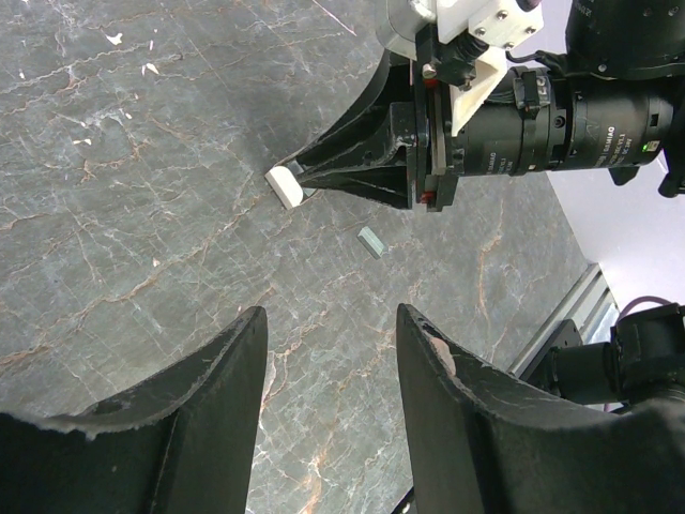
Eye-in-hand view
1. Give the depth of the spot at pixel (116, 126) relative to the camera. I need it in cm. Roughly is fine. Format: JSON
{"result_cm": 26}
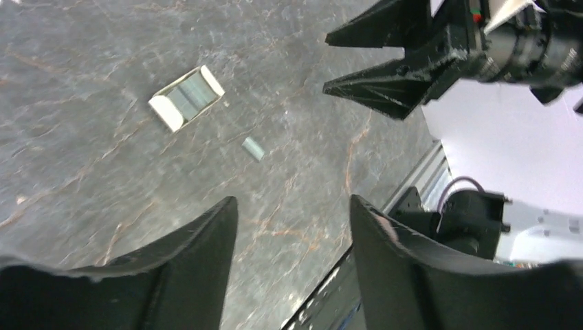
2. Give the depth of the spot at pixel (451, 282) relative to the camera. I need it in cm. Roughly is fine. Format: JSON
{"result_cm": 5}
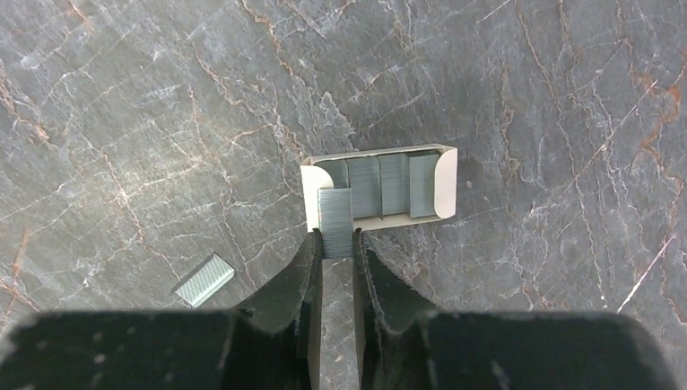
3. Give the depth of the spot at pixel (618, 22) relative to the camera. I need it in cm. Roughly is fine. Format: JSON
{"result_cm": 16}
